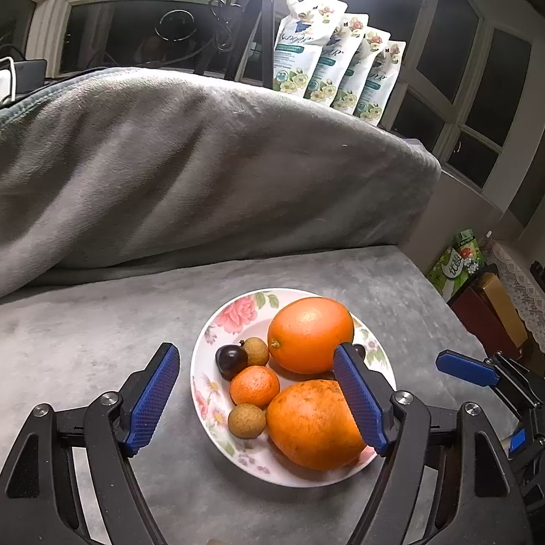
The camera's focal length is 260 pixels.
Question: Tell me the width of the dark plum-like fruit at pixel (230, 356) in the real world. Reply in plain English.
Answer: The physical width of the dark plum-like fruit at pixel (230, 356) comes out to 2.3 cm.

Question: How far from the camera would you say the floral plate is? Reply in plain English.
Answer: The floral plate sits 22.9 cm from the camera.

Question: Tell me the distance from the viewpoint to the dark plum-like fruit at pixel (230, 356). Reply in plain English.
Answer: As far as I can tell, the dark plum-like fruit at pixel (230, 356) is 17.9 cm from the camera.

